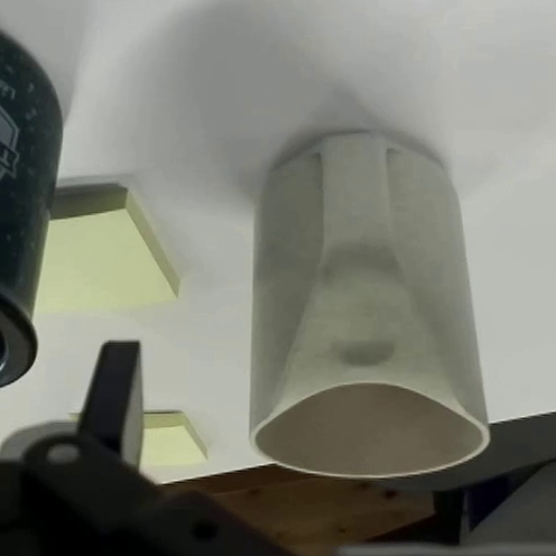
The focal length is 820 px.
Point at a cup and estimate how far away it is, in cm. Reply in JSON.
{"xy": [369, 402], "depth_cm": 31.0}
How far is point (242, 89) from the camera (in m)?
0.276
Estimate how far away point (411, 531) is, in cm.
138.9
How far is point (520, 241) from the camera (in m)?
0.357
